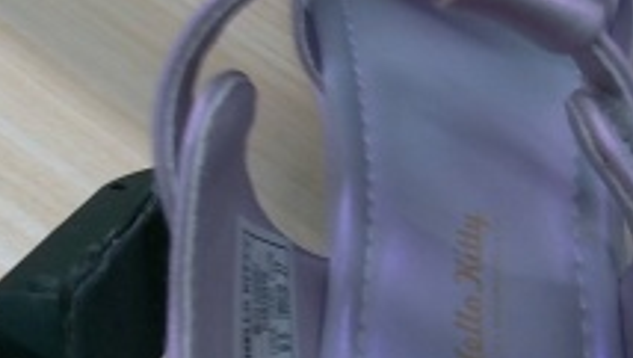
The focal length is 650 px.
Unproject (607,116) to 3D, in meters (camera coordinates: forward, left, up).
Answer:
(0.062, -0.029, 0.006)

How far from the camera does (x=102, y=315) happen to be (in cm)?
7.2

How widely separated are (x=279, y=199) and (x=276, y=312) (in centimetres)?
4.2

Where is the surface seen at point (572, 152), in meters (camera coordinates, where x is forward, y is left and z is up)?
(0.113, -0.046, 0.005)

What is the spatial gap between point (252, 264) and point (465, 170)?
4.6 cm

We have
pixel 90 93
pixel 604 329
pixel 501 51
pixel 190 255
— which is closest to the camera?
pixel 190 255

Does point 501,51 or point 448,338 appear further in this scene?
point 501,51

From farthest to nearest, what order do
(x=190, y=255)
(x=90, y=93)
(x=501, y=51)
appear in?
1. (x=90, y=93)
2. (x=501, y=51)
3. (x=190, y=255)

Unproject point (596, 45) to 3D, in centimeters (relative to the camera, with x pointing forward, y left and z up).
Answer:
(6.6, -3.0, 1.4)

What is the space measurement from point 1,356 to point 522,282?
75 mm

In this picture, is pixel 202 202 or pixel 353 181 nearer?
pixel 202 202

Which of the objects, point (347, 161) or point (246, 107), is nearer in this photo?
point (246, 107)

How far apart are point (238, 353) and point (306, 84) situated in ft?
0.268

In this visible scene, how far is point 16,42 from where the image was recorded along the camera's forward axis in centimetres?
15.4

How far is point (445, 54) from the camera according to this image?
124mm

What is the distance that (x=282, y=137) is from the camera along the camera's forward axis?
13.8 centimetres

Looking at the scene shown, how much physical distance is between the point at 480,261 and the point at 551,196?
1.7cm

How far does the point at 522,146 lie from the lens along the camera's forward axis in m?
0.114

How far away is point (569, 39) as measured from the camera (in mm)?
67

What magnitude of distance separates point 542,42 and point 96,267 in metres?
0.055

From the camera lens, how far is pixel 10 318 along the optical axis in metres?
0.067

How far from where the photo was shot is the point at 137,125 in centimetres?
14.2

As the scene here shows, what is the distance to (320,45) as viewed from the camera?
0.432ft
